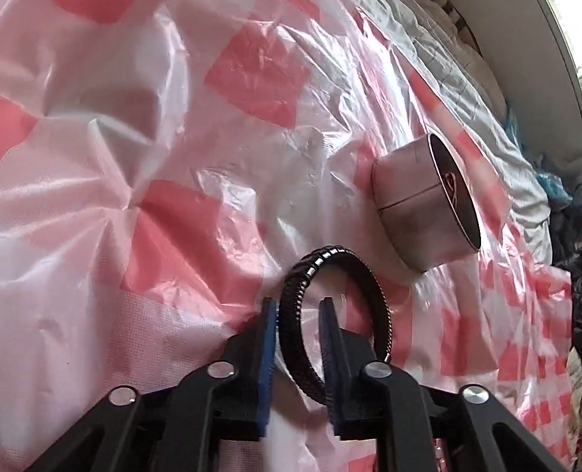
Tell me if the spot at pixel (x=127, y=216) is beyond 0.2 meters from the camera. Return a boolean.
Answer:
false
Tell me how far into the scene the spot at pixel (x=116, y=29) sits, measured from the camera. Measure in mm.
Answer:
106 millimeters or so.
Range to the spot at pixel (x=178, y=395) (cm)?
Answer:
6.8 centimeters, roughly.
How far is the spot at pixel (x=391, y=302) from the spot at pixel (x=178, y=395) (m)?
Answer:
Around 0.150 meters, point to point.
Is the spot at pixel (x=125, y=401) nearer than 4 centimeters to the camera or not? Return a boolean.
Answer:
false
